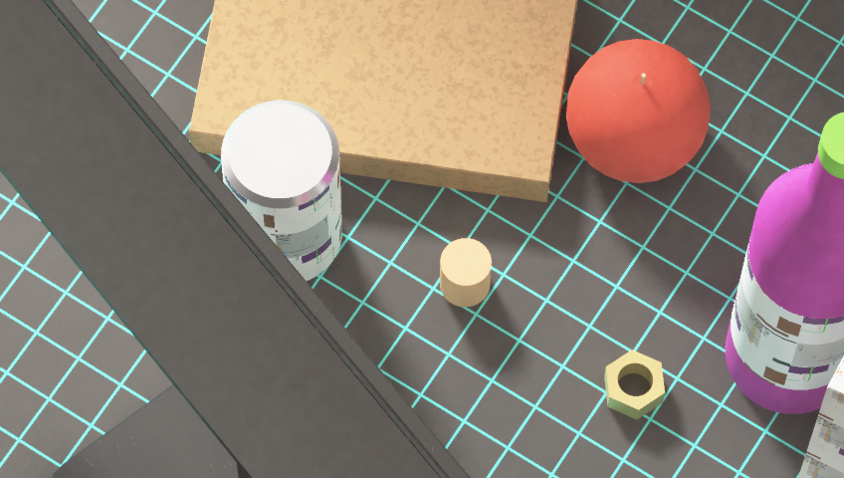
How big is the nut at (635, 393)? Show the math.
Actual size ≈ 3.9 cm
Edge pixels: (630, 351), (638, 418)
Apparent size = √((638 - 630)² + (418 - 351)²) = 67 px
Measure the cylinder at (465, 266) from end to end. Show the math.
Actual size ≈ 4.1 cm
Edge pixels: (465, 238), (465, 306)
Apparent size = 306 - 238 = 68 px
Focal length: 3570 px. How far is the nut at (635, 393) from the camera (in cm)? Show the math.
Distance from the camera = focal length × actual size / apparent size = 3570 × 3.9 / 67 = 207.8 cm
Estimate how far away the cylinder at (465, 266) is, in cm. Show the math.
Distance from the camera = focal length × actual size / apparent size = 3570 × 4.1 / 68 = 215.2 cm
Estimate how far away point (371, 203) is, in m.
2.11
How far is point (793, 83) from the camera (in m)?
2.14
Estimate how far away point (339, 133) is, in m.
2.09
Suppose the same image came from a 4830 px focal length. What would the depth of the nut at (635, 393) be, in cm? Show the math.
Distance from the camera = focal length × actual size / apparent size = 4830 × 3.9 / 67 = 281.1 cm
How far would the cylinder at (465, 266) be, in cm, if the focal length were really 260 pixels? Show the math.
Distance from the camera = focal length × actual size / apparent size = 260 × 4.1 / 68 = 15.7 cm
